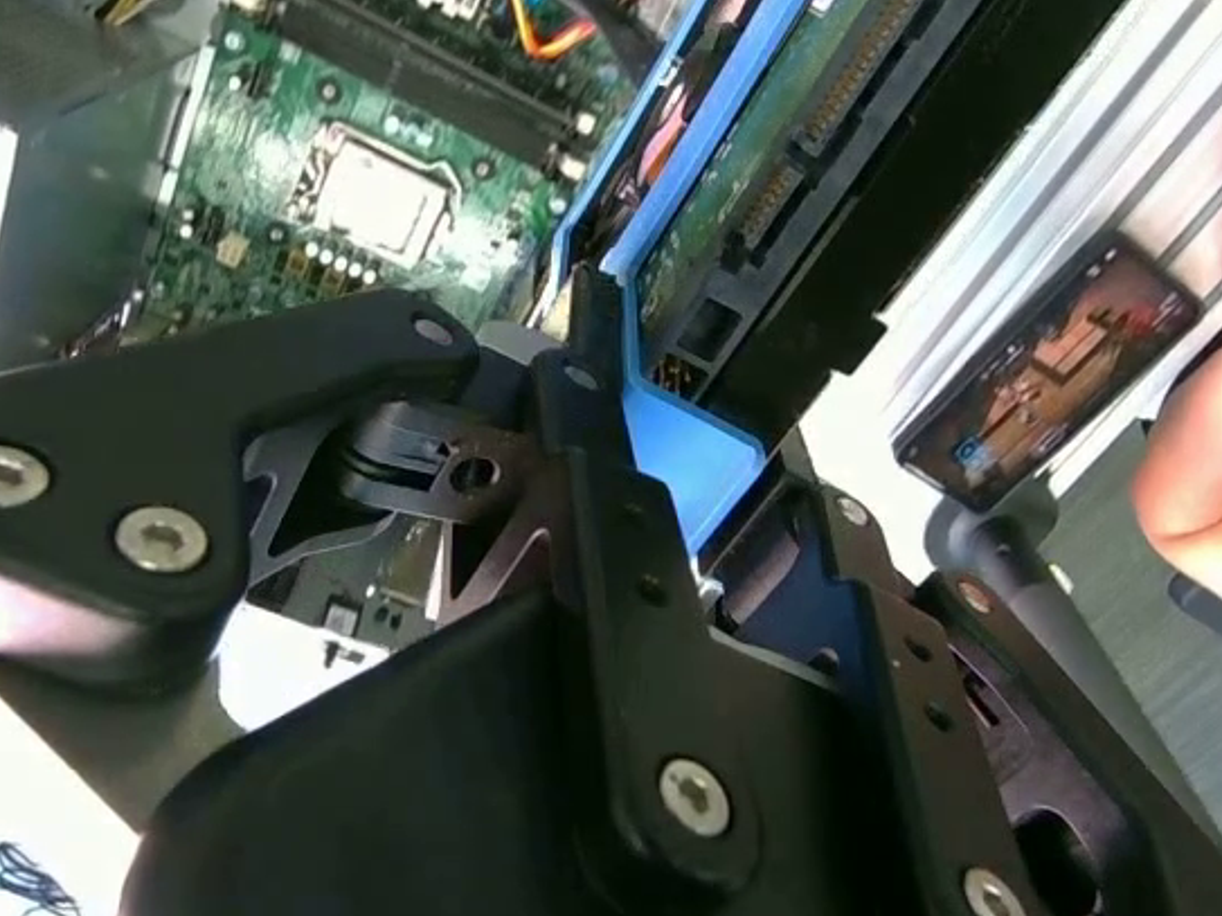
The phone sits 47.1 centimeters from the camera.
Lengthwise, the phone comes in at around 16.0 centimeters.
